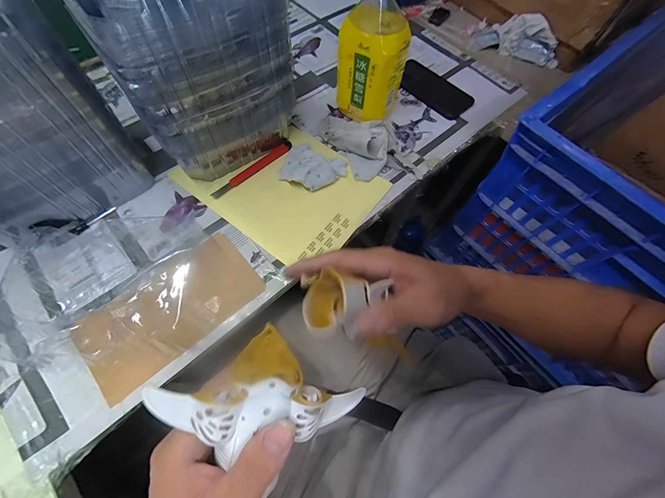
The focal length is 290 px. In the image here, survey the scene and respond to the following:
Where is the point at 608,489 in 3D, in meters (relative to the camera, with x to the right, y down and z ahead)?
(0.163, 0.143, 0.169)

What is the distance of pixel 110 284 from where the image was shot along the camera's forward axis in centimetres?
36.4

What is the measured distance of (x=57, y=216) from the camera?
1.214ft

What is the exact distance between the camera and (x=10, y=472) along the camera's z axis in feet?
0.91

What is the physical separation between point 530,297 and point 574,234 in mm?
249

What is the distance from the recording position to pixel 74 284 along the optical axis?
360 millimetres

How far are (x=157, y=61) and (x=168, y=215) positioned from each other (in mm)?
200

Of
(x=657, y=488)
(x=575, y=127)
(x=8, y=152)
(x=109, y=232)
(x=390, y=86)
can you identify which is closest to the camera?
(x=657, y=488)

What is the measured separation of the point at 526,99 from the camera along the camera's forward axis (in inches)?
22.56

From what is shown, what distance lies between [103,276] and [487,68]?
77.9 cm

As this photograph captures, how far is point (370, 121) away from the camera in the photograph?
1.607 ft

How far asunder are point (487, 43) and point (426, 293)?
68.0 cm

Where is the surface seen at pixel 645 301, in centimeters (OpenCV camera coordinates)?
(32.7, 5.4, 30.0)

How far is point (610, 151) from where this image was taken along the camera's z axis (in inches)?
17.40

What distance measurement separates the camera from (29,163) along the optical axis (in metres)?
0.31

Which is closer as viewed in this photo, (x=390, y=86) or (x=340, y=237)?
(x=340, y=237)

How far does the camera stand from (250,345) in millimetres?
223

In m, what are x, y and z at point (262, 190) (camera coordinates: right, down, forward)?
(-0.107, -0.091, 0.442)

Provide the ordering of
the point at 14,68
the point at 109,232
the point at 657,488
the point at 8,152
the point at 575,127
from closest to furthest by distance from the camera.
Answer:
1. the point at 657,488
2. the point at 14,68
3. the point at 8,152
4. the point at 109,232
5. the point at 575,127

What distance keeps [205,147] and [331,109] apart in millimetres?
254

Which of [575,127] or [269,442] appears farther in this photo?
[575,127]

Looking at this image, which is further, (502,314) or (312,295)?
(502,314)

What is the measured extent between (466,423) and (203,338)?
0.996 feet
